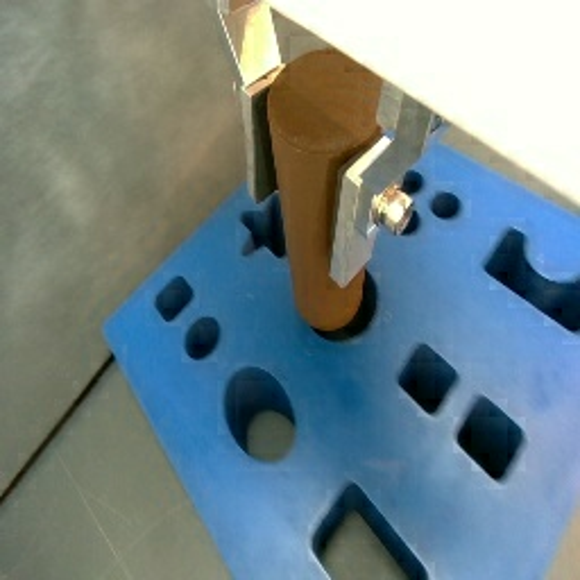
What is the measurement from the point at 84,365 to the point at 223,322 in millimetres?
126

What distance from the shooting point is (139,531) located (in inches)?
8.47

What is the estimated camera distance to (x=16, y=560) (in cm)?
22.0

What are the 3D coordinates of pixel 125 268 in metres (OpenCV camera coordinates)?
(-0.124, -0.014, 0.278)

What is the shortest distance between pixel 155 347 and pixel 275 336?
73mm

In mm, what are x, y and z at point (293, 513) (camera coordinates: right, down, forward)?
(5, 74, 159)

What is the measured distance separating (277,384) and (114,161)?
0.629 feet

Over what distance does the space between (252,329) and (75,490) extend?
0.149 m

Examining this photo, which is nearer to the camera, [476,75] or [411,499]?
[476,75]

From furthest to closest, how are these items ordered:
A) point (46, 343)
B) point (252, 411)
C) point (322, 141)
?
1. point (46, 343)
2. point (252, 411)
3. point (322, 141)

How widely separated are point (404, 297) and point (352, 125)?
0.097 metres

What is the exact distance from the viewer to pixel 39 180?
0.830 feet

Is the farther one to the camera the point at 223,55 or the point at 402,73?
the point at 223,55

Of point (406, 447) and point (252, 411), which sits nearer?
point (406, 447)

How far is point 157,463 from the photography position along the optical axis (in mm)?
232

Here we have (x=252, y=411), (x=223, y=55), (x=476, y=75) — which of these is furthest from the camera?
(x=223, y=55)

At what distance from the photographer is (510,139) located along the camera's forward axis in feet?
0.208

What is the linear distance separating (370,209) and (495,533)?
0.112m

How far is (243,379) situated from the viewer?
0.202m

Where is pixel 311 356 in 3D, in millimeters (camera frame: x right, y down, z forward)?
(15, 26, 191)

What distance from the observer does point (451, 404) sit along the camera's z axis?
0.167m

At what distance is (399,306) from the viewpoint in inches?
7.67

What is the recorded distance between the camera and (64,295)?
25.8 cm
